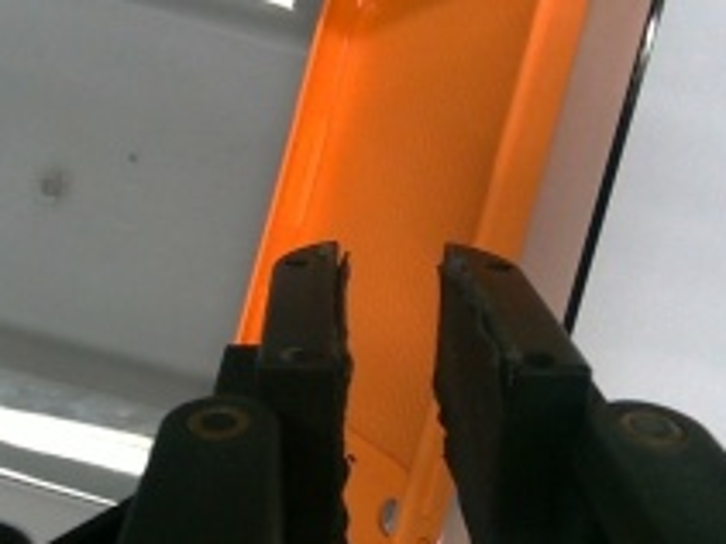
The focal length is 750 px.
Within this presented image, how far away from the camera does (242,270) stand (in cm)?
19.8

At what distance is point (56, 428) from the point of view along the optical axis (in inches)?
7.98

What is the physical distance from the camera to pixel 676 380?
20.1 centimetres

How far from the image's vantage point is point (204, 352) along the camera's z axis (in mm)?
200

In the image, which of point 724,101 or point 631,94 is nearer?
point 631,94

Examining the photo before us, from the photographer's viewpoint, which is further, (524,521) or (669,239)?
(669,239)

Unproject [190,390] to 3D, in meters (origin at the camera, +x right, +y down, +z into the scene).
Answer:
(-0.047, 0.032, 0.201)

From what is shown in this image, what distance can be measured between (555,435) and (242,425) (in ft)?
0.098

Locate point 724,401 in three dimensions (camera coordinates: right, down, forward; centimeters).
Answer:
(9.3, 3.3, 20.1)

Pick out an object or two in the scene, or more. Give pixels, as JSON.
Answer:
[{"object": "case", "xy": [431, 146]}]

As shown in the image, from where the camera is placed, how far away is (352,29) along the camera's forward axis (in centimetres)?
18.3

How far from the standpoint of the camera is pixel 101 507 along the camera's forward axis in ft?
0.672

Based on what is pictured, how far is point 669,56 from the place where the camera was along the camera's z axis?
19.4cm

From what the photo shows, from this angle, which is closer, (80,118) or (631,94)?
(631,94)

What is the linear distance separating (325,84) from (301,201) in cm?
3.0

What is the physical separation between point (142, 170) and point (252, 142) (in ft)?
0.100

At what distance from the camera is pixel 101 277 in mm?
199

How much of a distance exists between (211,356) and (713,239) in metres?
0.134
